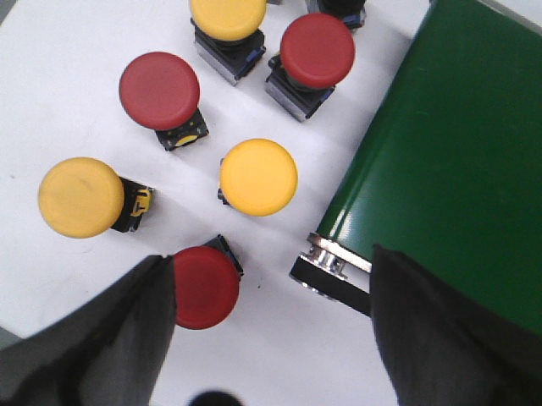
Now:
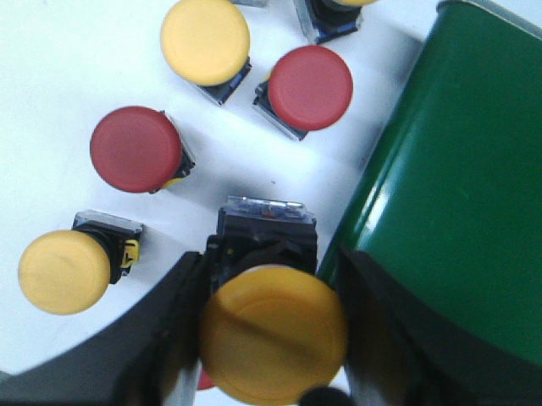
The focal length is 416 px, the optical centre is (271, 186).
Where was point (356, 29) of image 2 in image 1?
[360, 25]
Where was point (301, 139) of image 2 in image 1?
[307, 116]
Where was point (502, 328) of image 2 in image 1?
[493, 291]
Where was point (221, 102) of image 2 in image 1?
[236, 78]
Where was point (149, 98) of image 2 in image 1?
hidden
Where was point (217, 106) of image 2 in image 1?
[232, 86]
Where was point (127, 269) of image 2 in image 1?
[136, 220]
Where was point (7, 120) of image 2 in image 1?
[42, 84]
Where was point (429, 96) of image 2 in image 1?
[424, 66]
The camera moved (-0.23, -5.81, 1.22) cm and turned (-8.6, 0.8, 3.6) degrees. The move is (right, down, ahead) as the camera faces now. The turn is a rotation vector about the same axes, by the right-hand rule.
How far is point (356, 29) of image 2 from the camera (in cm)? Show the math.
In image 1: (360, 25)
Lens distortion: small
Without the rotation = (360, 25) rotated by (8.6, -0.8, -3.6) degrees = (347, -57)
Parallax in y = -57 - 29 = -86 px
Pixels from centre = -57 - 186 = -243 px
Depth = (focal length * move down - pixels from centre * move ahead) / parallax = (416 * (-5.81) - (-243) * 1.22) / (-86) = (-2416.96 - (-296.46)) / (-86) = -2120.5 / (-86) = 24.7 cm
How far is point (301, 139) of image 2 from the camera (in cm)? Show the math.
In image 1: (307, 116)
Lens distortion: small
Without the rotation = (307, 116) rotated by (8.6, -0.8, -3.6) degrees = (296, 48)
Parallax in y = 48 - 139 = -91 px
Pixels from centre = 48 - 186 = -138 px
Depth = (focal length * move down - pixels from centre * move ahead) / parallax = (416 * (-5.81) - (-138) * 1.22) / (-91) = (-2416.96 - (-168.36)) / (-91) = -2248.6 / (-91) = 24.7 cm
